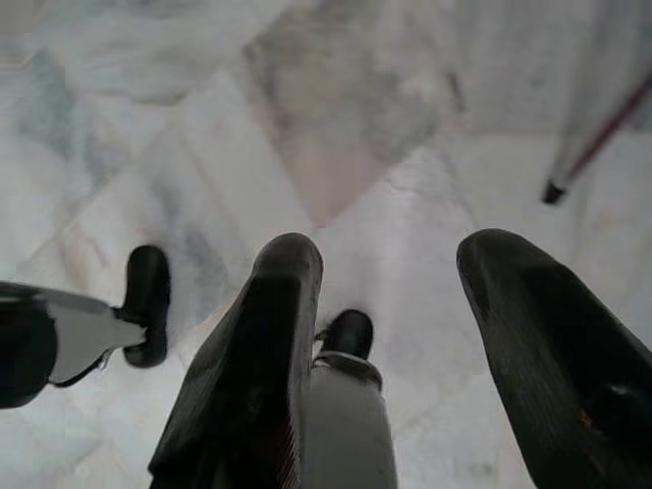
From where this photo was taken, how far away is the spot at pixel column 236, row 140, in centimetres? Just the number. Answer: 65.3
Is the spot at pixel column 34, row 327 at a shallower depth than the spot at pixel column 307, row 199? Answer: Yes.
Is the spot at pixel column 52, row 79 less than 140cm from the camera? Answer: Yes.
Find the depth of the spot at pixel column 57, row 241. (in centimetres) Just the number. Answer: 68.0
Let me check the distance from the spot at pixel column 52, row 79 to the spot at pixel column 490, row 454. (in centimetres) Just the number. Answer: 92.3
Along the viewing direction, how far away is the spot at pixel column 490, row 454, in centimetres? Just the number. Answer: 60.6
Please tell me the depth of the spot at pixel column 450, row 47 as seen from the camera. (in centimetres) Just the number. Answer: 62.6
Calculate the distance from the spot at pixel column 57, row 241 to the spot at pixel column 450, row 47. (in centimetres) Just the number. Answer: 70.8
